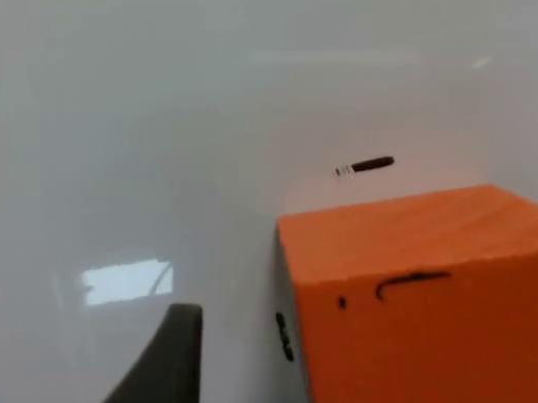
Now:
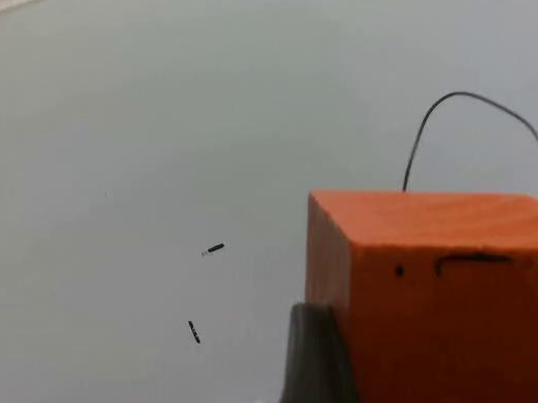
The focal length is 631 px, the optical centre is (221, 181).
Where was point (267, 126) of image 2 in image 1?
out of view
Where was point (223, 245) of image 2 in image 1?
[392, 160]
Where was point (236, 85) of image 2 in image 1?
out of view
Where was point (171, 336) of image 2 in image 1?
[235, 333]
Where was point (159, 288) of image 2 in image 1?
[223, 231]
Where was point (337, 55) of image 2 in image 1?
out of view
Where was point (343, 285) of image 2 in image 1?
on the gripper
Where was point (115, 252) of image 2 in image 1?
[136, 136]
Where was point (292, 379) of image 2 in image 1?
on the gripper
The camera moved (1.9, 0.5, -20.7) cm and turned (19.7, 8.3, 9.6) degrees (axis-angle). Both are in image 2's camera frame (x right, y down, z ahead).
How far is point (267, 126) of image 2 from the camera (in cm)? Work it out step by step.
In image 1: out of view, so can't triangulate
Estimated depth: about 36.6 cm
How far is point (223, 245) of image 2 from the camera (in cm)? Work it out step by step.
In image 1: (392, 160)
Lens distortion: small
With the camera's turn undone = (392, 160) rotated by (-19.7, -8.3, -9.6) degrees = (314, 359)
Disparity in y = 359 - 245 = 114 px
Pixels from centre = 359 - 181 = 178 px
Depth = (focal length * move down - pixels from centre * move ahead) / disparity = (631 * 0.5 - 178 * (-20.7)) / 114 = (315.5 - (-3684.6)) / 114 = 4000.1 / 114 = 35.1 cm
